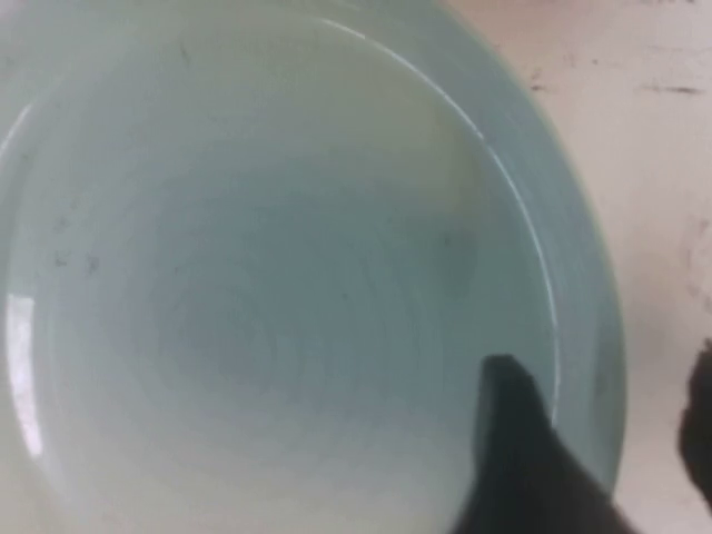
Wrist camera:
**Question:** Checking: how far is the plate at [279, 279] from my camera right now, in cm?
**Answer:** 16.9

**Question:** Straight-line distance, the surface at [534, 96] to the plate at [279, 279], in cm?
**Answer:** 7.4

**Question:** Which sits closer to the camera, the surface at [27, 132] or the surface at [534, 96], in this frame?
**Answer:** surface at [534, 96]

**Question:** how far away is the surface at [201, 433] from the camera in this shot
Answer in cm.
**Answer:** 17.7

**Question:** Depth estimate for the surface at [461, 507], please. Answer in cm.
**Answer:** 15.5

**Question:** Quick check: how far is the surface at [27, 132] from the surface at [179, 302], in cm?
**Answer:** 7.1

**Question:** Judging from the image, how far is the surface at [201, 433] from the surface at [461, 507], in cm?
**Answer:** 6.9

